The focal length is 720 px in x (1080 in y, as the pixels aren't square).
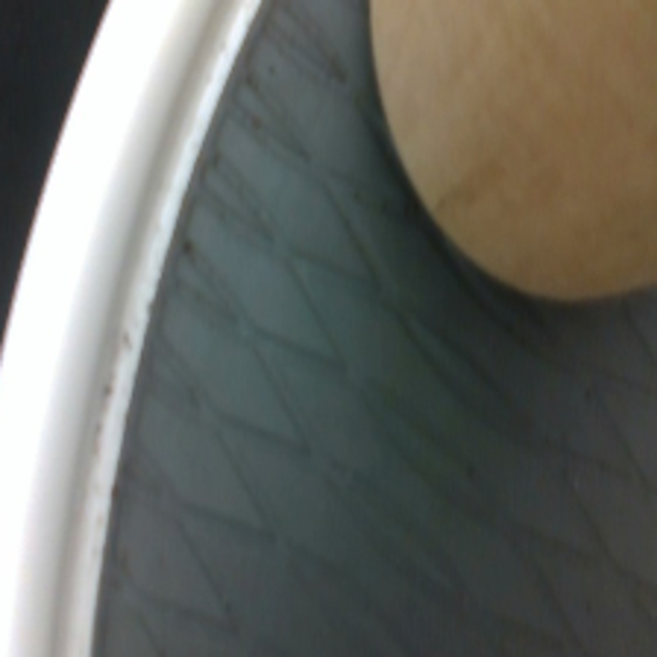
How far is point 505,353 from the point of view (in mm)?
115

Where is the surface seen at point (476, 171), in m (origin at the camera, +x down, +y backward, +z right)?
(-0.012, -0.083, 0.016)

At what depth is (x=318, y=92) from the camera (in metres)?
0.11

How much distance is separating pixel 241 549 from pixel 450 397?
0.117 ft

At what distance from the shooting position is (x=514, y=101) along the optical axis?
0.07 metres

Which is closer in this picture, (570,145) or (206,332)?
(570,145)

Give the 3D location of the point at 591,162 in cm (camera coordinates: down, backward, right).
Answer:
(-1.0, -6.6, 2.3)

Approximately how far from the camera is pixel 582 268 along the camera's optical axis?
0.284 feet

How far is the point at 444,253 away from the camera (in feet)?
0.38

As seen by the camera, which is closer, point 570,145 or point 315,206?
point 570,145

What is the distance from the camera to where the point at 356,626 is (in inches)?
4.32

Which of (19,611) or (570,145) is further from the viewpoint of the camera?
(19,611)

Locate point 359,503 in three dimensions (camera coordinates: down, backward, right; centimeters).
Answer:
(1.8, -11.1, 0.3)

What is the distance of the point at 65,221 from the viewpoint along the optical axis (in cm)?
10.0

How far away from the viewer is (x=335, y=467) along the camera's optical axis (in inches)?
4.37

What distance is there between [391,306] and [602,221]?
45mm

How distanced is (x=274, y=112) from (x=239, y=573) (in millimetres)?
48

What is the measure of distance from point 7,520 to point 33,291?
0.02 meters

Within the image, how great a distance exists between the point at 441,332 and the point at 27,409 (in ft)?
0.20

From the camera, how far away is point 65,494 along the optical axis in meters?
0.10
